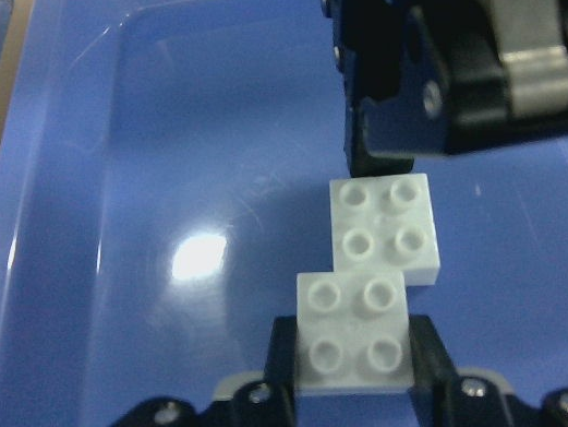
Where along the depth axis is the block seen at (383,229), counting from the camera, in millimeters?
Approximately 157 millimeters
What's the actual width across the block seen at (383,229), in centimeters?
Approximately 3.1 centimeters
